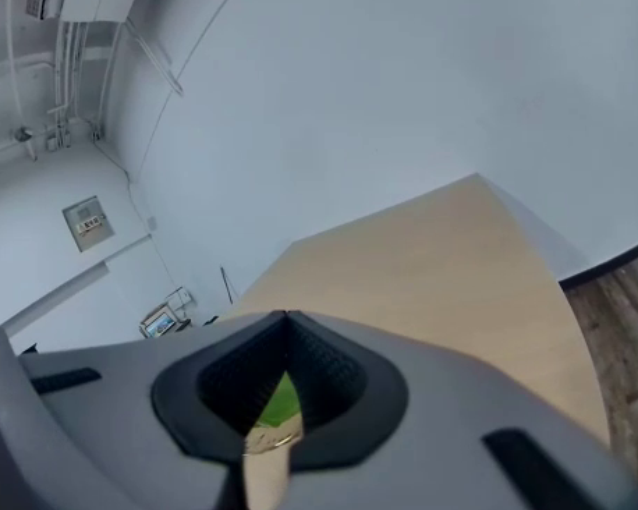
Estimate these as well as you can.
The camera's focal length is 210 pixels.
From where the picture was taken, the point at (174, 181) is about 1.4 meters away.
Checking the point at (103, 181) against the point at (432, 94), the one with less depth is the point at (432, 94).
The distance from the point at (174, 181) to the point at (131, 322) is 1.8 meters.
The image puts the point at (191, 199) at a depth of 1.5 meters.
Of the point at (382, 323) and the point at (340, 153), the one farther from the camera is the point at (340, 153).
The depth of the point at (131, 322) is 1.9 meters.
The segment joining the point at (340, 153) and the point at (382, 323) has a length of 0.7 meters.
